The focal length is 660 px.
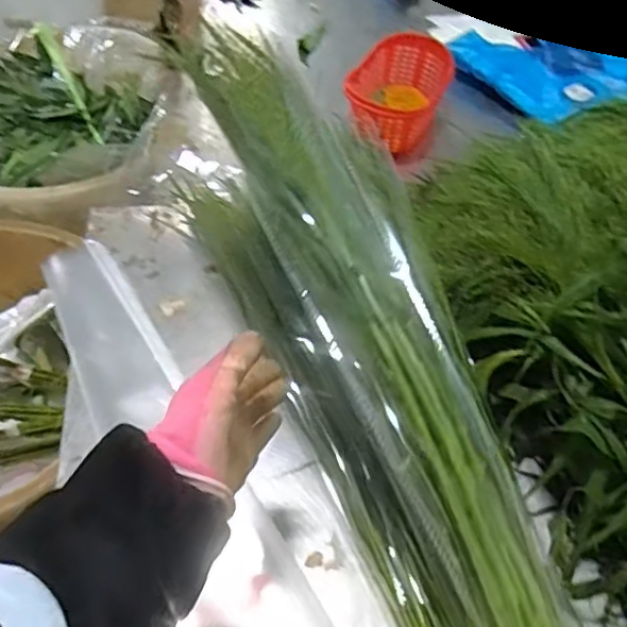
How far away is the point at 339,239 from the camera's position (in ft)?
1.577

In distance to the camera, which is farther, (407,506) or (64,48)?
(64,48)

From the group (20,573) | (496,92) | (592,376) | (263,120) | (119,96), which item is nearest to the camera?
(20,573)

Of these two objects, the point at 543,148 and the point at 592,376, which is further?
the point at 543,148

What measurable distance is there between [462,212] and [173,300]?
0.379m

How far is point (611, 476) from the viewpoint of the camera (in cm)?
60.4

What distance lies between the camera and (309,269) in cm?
50.6

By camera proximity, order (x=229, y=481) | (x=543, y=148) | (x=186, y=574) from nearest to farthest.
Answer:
(x=186, y=574), (x=229, y=481), (x=543, y=148)

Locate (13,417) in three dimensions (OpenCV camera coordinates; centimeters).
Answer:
(-56.1, 19.3, 122.6)

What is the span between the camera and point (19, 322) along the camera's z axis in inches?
55.25

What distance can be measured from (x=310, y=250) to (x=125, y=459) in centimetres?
21.6

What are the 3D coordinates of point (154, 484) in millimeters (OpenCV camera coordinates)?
(-85, 91, 350)

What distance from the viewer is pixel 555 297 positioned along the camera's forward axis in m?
0.620

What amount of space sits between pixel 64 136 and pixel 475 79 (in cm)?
103.2

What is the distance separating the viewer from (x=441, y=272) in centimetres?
71.6

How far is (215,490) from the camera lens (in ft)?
1.237

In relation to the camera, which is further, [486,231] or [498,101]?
[498,101]

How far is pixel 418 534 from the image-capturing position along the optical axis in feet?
2.131

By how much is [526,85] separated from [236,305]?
64.8cm

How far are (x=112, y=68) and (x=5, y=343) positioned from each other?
2.498 ft

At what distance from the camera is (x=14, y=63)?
66.62 inches

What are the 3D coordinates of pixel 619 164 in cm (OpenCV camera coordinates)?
(28.7, -14.0, 61.6)

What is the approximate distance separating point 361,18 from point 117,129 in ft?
2.333
